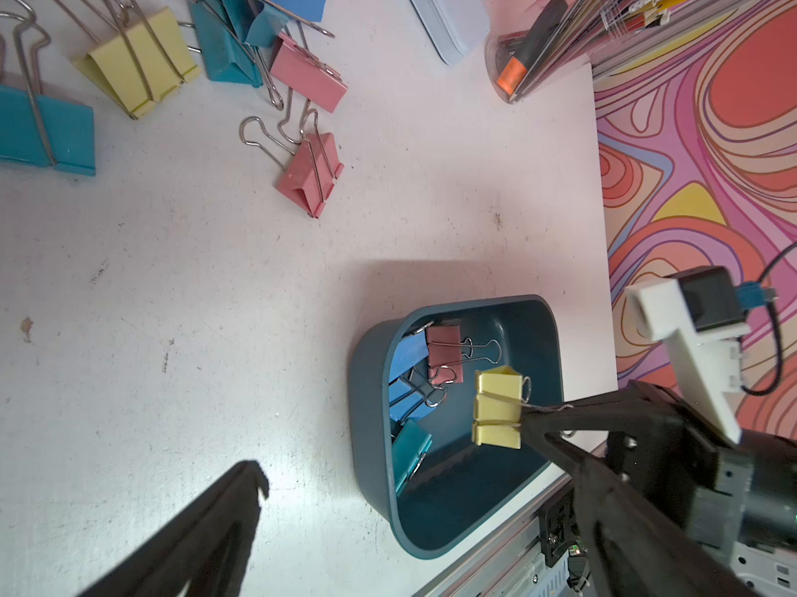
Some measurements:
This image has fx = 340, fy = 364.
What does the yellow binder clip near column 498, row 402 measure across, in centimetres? Just about 3.5 centimetres.
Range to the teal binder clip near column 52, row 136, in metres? 0.157 metres from the camera.
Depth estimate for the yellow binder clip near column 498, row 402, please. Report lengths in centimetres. I'd say 25.2 centimetres.
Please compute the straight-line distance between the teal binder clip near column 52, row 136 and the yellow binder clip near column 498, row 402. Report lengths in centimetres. Around 29.2 centimetres.
